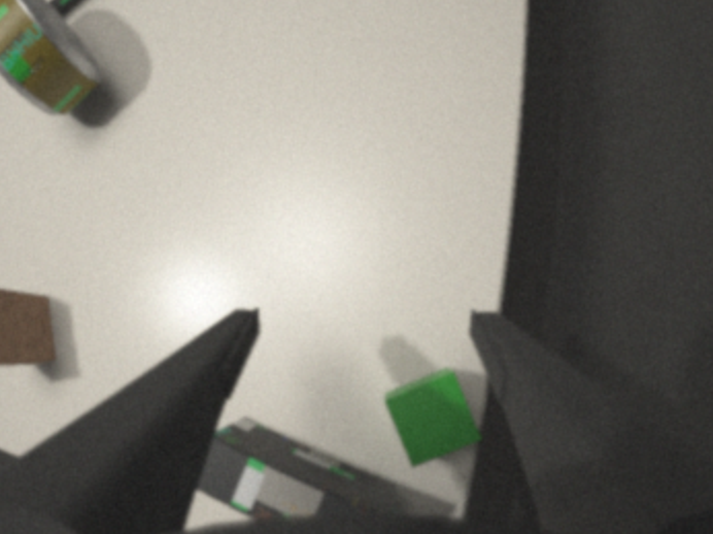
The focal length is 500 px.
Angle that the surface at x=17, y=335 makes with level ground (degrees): 90
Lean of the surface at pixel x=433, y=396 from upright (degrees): 89
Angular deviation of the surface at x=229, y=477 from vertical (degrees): 90
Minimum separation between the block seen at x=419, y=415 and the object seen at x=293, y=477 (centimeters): 1.7
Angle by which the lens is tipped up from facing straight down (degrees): 9
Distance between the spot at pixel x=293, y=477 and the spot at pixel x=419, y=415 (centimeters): 5.5
